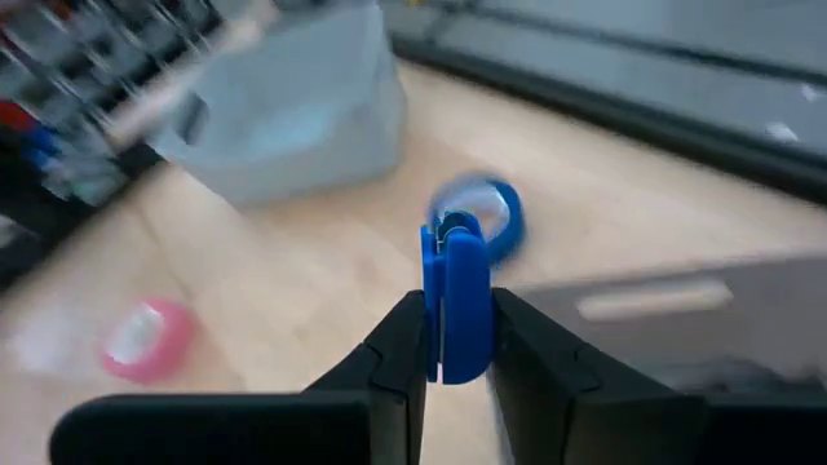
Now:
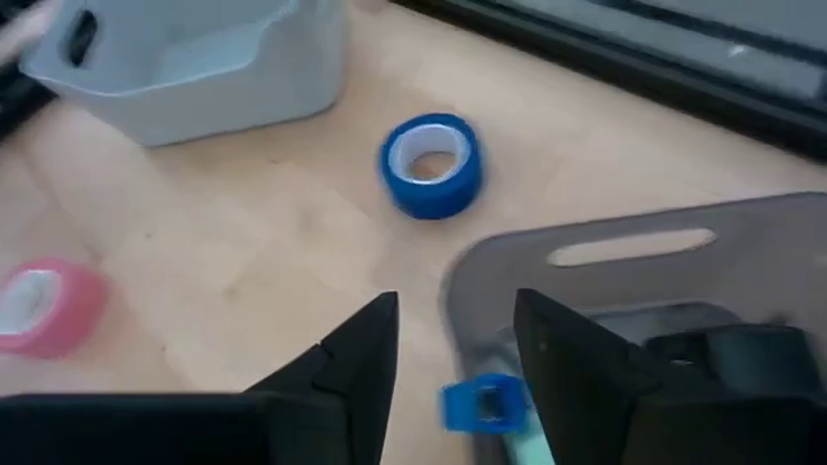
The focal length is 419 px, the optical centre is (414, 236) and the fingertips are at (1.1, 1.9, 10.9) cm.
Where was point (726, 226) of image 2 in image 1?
[741, 283]
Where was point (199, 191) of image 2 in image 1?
[277, 243]
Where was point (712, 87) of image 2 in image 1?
[744, 149]
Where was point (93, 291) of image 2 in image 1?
[186, 328]
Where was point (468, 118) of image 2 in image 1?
[512, 179]
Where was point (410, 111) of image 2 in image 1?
[459, 173]
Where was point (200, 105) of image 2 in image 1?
[283, 171]
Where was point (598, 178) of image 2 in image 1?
[635, 236]
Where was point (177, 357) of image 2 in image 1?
[254, 386]
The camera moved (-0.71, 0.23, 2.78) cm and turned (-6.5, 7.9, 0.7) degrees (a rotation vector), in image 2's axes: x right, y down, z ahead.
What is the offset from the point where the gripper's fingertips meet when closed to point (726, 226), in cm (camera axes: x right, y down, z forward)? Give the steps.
In image 1: (741, 283)
Lens distortion: small
With the camera's turn undone = (741, 283) rotated by (6.5, -7.9, -0.7) degrees = (655, 230)
Disparity in x = 655 - 726 = -71 px
Pixels from centre = 655 - 414 = 241 px
Depth = (focal length * move right - pixels from centre * move ahead) / disparity = (419 * (-0.71) - 241 * 2.78) / (-71) = (-297.49 - 669.98) / (-71) = -967.47 / (-71) = 13.6 cm
Right of the camera ~ 10.3 cm
Down from the camera ~ -0.3 cm
From the fingertips = (right, down, depth) - fingertips = (10.3, -0.3, 13.6) - (1.1, 1.9, 10.9) = (9.2, -2.2, 2.7) cm
Between the fingers? no
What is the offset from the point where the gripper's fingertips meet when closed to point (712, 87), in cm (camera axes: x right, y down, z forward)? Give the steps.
In image 1: (744, 149)
Lens distortion: small
With the camera's turn undone = (744, 149) rotated by (6.5, -7.9, -0.7) degrees = (666, 105)
Disparity in x = 666 - 712 = -46 px
Pixels from centre = 666 - 414 = 252 px
Depth = (focal length * move right - pixels from centre * move ahead) / disparity = (419 * (-0.71) - 252 * 2.78) / (-46) = (-297.49 - 700.56) / (-46) = -998.05 / (-46) = 21.7 cm
Right of the camera ~ 15.7 cm
Down from the camera ~ -7.8 cm
From the fingertips = (right, down, depth) - fingertips = (15.7, -7.8, 21.7) - (1.1, 1.9, 10.9) = (14.6, -9.7, 10.8) cm
Between the fingers? no
